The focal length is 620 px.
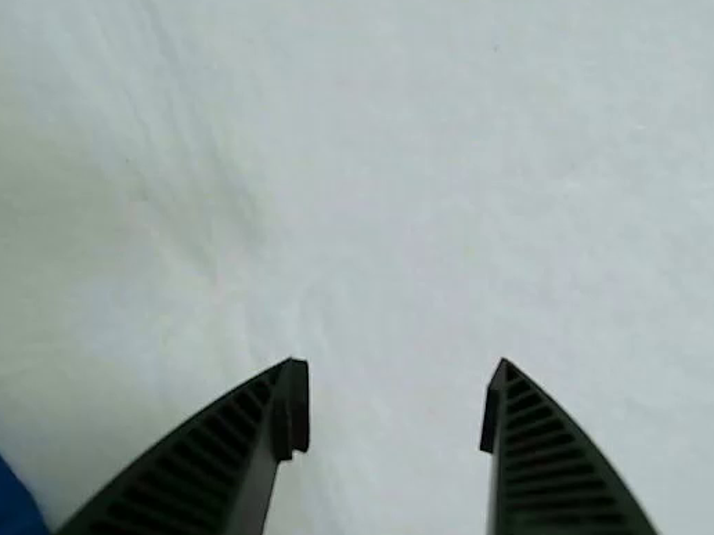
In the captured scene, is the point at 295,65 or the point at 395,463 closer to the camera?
the point at 295,65

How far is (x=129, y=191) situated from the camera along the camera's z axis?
0.190m

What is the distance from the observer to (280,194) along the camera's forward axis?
7.49 inches

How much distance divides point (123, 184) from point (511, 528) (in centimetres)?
15.2

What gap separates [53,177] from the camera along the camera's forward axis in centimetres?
18.8

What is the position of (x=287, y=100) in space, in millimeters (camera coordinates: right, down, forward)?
(-20, -48, 181)

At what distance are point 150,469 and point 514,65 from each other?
143 mm

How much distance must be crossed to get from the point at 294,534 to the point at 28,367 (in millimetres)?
115

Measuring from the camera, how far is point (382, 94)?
181mm

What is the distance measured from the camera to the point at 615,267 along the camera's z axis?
0.653ft

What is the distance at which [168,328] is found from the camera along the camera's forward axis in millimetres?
206

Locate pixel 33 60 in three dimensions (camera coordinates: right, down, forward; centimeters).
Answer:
(-9.1, -5.9, 17.7)

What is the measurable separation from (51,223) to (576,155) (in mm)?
160

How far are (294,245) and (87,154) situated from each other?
0.220 feet

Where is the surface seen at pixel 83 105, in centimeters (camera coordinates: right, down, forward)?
(-7.9, -4.7, 18.1)

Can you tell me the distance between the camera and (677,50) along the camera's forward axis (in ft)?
0.581

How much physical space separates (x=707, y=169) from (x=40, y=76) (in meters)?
0.195

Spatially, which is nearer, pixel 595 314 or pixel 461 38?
pixel 461 38

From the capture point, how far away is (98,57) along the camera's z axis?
0.177m

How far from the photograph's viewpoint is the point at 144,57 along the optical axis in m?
0.177
